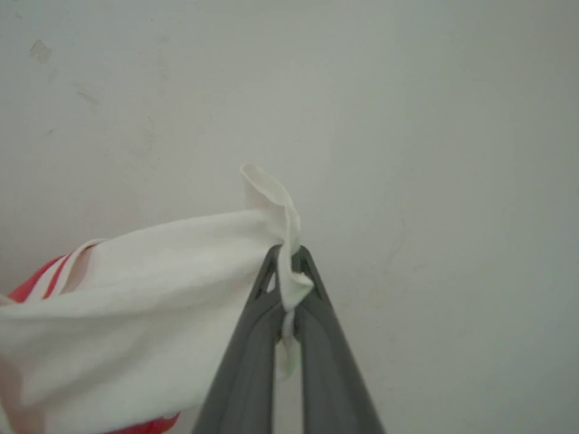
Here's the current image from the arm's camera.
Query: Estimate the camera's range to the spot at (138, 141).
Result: That's 0.272 m.
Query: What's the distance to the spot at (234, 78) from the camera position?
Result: Depth: 0.260 m.
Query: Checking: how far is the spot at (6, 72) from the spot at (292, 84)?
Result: Looks like 0.252 m.
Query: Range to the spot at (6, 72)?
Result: That's 0.250 m.
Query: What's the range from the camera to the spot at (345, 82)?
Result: About 0.264 m from the camera.
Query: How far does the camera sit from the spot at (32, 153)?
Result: Estimated at 0.269 m.
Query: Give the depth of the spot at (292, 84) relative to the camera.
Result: Depth: 0.262 m.
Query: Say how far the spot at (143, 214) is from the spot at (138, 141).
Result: Somewhere around 0.069 m.
